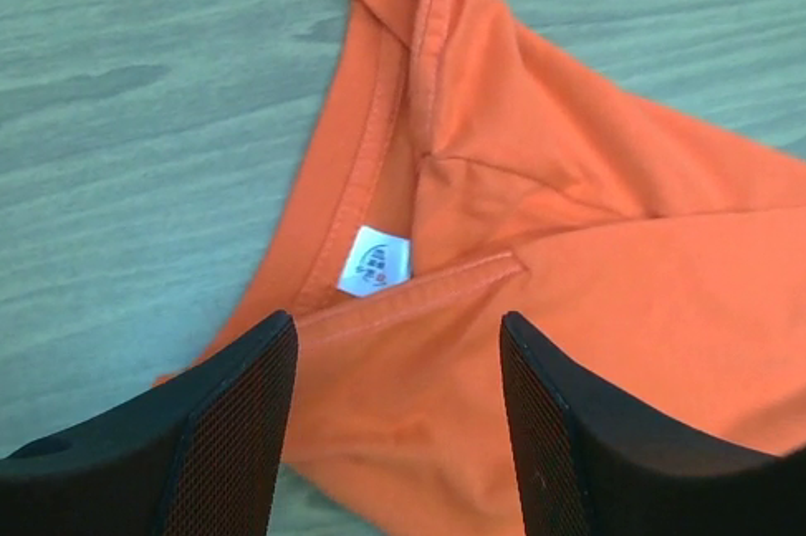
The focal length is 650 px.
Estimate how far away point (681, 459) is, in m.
0.066
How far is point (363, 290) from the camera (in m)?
0.237
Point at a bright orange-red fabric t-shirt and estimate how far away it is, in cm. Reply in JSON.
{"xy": [750, 288], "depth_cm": 26.2}
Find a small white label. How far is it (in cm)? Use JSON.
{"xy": [378, 262], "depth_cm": 23.9}
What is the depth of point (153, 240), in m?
0.226
